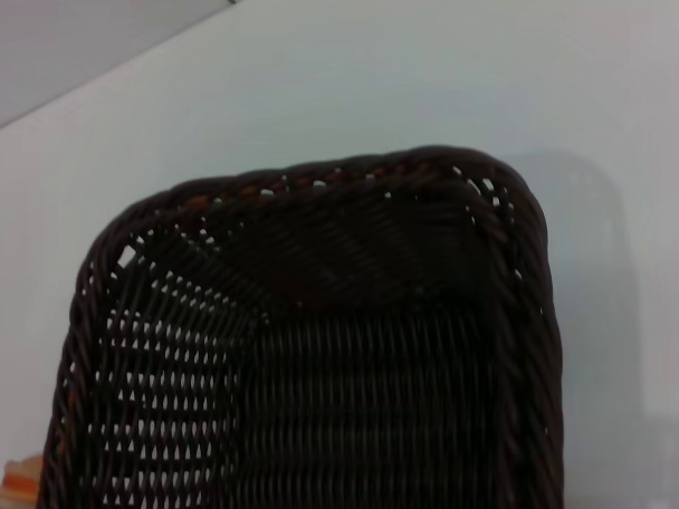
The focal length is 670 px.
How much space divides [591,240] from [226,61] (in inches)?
10.53

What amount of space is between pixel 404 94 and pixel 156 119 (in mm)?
189

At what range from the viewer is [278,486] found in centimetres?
30.8

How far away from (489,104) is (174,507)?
0.767 ft

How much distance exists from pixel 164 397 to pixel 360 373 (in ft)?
0.292

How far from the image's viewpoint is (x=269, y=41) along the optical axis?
0.426 meters

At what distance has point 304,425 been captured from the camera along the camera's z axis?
31.3 cm

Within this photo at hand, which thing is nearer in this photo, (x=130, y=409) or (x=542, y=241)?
(x=542, y=241)

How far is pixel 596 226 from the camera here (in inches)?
11.03

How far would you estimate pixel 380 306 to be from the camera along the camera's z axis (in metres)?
0.312

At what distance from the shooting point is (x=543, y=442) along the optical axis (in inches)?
7.09

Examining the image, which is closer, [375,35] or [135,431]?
[135,431]

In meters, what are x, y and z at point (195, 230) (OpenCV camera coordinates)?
(-0.058, -0.010, 0.277)

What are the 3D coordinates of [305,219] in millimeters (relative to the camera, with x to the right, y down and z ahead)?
(-13, -13, 253)

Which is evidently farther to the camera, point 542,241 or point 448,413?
point 448,413

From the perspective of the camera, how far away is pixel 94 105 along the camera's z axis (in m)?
0.506

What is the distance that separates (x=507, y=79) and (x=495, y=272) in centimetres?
15.9

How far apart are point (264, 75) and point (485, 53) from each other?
144 mm

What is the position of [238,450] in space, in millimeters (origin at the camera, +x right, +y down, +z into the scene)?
(-48, 94, 325)

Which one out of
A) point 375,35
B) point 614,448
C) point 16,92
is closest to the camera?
point 614,448

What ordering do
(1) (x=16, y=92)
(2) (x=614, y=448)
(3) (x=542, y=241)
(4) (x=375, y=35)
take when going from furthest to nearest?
(1) (x=16, y=92), (4) (x=375, y=35), (2) (x=614, y=448), (3) (x=542, y=241)

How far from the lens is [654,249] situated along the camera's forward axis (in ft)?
0.870

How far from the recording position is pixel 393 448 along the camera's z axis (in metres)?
0.290
